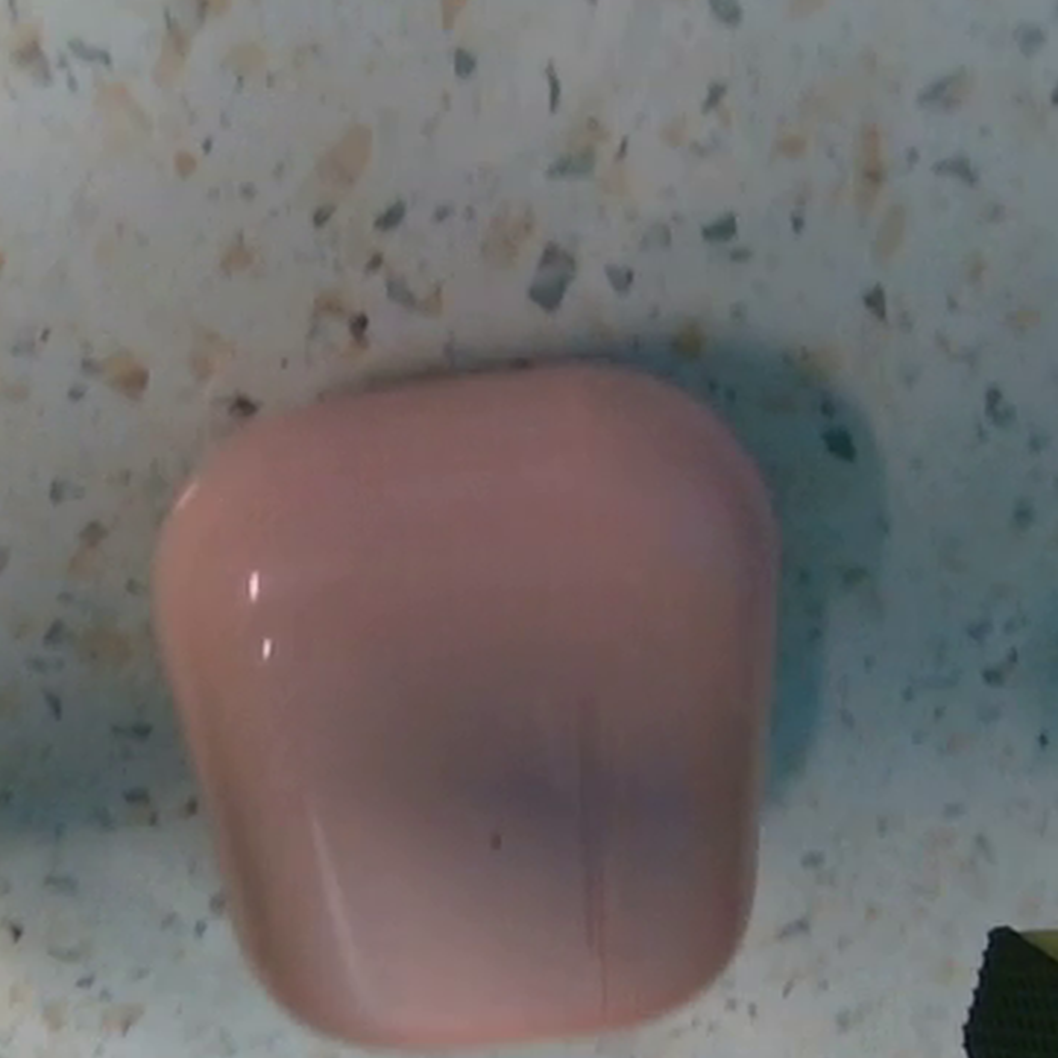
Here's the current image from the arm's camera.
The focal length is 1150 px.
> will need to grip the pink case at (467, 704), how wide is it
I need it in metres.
Around 0.045 m.
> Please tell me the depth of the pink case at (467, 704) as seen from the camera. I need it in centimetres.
Around 8.0 cm.
